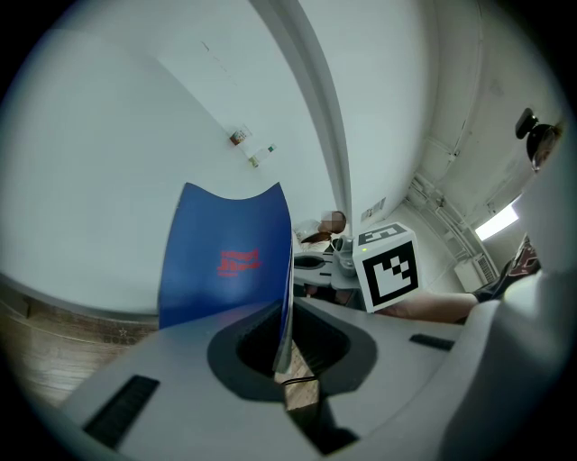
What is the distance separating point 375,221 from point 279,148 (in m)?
2.77

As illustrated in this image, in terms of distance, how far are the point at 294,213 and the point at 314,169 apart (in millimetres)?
576

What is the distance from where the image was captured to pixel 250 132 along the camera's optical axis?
0.69m

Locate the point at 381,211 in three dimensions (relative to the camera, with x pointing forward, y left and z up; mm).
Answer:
(2484, -1950, 426)

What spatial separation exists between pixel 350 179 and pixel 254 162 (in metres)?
1.03

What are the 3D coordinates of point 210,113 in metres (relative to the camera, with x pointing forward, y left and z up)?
(0.578, 0.443, 0.681)

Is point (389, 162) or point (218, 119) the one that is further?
point (389, 162)

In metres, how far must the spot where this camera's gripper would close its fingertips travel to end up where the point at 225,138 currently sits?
0.85

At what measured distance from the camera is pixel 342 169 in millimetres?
1336

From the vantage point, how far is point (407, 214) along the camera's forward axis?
2.61 meters

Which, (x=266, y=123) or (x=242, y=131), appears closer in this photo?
(x=242, y=131)

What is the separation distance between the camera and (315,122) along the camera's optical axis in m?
0.87

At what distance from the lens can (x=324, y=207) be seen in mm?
1791

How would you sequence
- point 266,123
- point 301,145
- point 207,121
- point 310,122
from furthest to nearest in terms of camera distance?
point 301,145, point 310,122, point 266,123, point 207,121

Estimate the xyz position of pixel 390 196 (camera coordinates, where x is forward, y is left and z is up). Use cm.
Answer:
(215.9, -193.2, 65.6)

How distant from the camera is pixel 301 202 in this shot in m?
1.52

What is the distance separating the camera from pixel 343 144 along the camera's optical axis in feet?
3.24

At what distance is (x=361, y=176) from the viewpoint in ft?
4.53

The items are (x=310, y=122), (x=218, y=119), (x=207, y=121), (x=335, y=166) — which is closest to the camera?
(x=207, y=121)

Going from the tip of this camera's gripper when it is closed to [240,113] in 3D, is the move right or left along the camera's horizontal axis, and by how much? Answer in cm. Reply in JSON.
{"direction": "left", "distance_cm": 29.4}

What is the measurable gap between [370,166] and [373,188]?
491 millimetres

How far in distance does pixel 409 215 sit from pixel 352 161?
268.2 cm

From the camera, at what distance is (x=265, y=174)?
106.9 centimetres

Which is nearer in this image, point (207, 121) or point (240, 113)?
point (207, 121)

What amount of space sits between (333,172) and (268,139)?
31.54 inches

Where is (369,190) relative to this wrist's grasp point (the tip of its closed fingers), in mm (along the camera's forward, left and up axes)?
(1562, -1113, 621)
